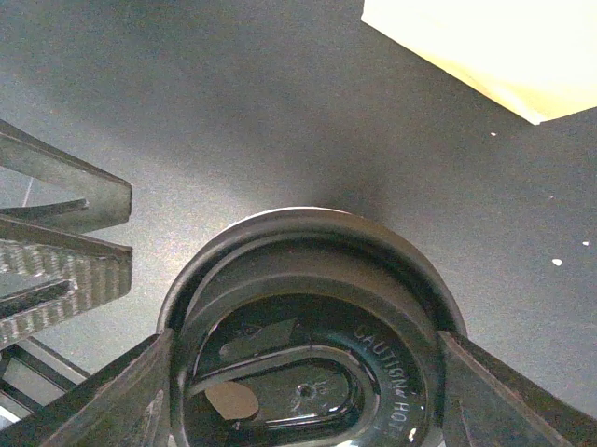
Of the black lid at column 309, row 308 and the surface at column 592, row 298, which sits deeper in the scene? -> The surface at column 592, row 298.
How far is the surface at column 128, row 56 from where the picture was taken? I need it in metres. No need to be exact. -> 0.22 metres.
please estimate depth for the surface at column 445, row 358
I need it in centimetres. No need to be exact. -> 8 centimetres.
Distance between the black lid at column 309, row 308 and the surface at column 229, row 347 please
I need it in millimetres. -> 23 millimetres.
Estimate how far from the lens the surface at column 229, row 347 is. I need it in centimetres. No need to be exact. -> 9 centimetres.
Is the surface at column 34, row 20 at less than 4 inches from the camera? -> No.
